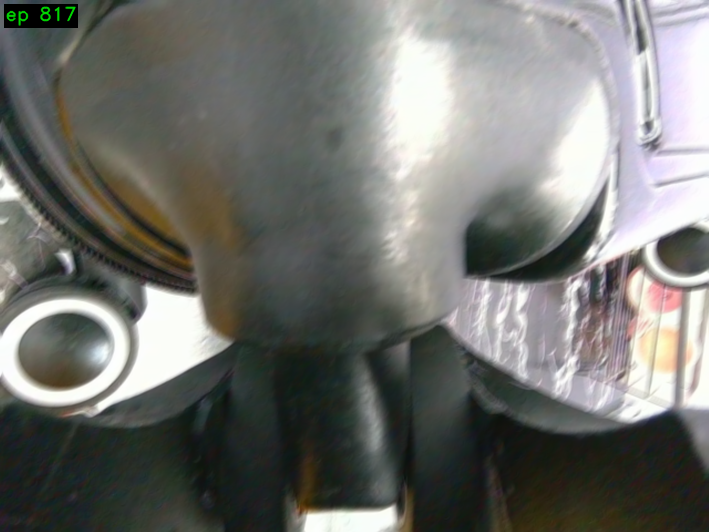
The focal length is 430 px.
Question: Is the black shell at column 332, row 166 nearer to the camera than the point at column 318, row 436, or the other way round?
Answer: black shell at column 332, row 166

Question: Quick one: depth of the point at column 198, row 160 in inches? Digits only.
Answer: 2.4

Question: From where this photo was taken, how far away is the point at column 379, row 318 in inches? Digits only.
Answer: 2.6

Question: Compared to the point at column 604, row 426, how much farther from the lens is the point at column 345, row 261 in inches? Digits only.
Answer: 0.8

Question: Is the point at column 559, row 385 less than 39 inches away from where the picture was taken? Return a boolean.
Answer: True

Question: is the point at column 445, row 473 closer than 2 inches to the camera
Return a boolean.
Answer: False

